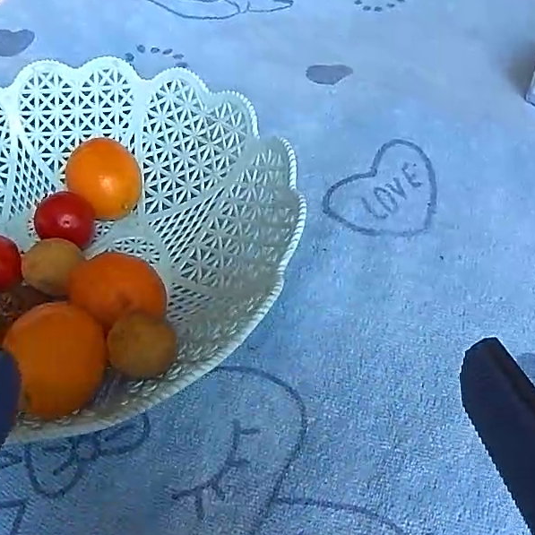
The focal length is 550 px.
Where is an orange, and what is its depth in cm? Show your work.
Pixel: (103, 175)
Endpoints: (76, 149), (135, 205)
Size in pixels = sqrt((135 - 76)^2 + (205 - 149)^2) = 81 px
Real size: about 4.1 cm
Distance = focal length * real size / size in pixels = 550 * 4.1 / 81 = 27.8 cm
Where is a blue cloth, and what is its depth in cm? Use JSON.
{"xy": [307, 530], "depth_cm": 15.9}
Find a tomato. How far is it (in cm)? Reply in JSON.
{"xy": [64, 215], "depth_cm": 24.0}
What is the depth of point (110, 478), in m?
0.170
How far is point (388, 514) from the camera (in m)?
0.162
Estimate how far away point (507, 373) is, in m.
0.092
